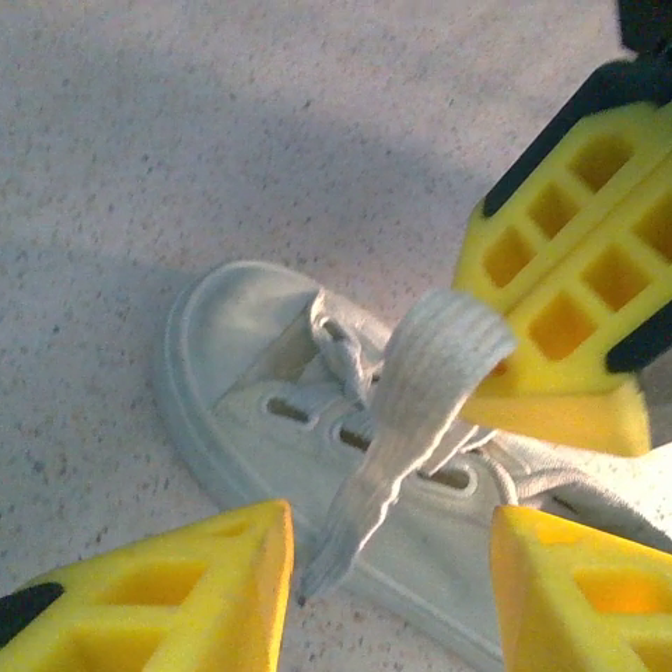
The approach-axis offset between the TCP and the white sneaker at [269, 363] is 11.6 cm.
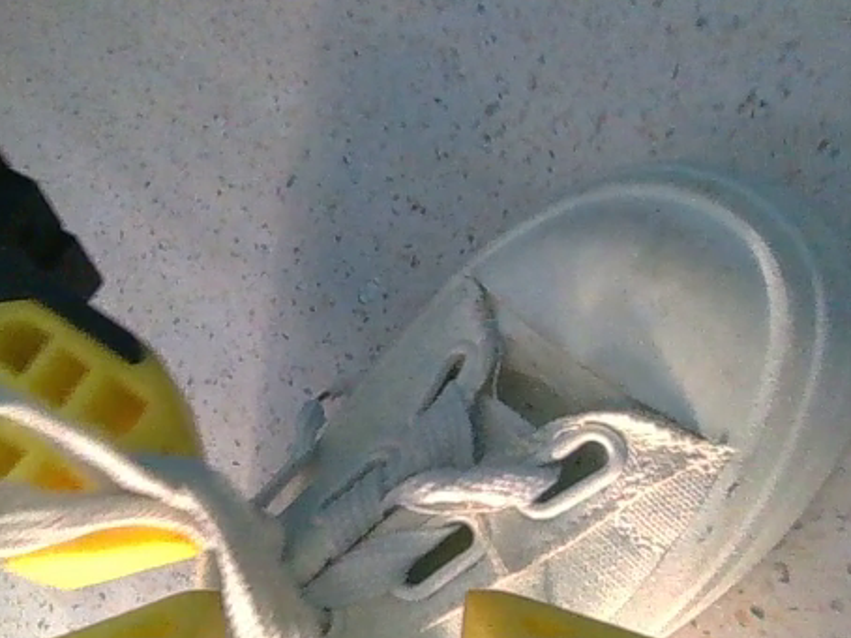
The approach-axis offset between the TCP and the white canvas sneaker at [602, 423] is 5.3 cm.
